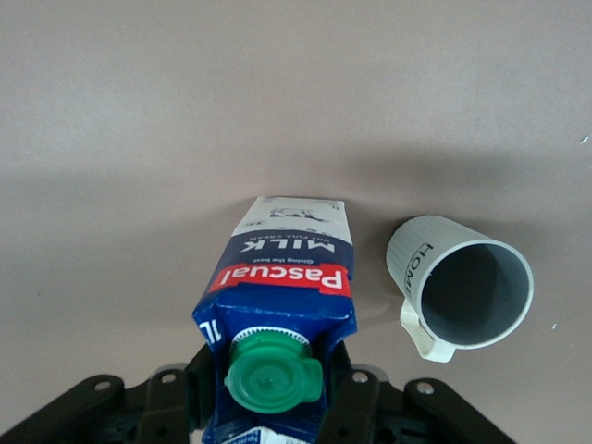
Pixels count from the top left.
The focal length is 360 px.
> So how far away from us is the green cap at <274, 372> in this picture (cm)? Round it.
Its depth is about 13 cm.
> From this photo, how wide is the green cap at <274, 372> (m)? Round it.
0.03 m
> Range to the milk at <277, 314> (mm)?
I'd say 131 mm.
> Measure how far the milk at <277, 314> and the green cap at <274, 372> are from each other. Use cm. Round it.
That's roughly 2 cm.
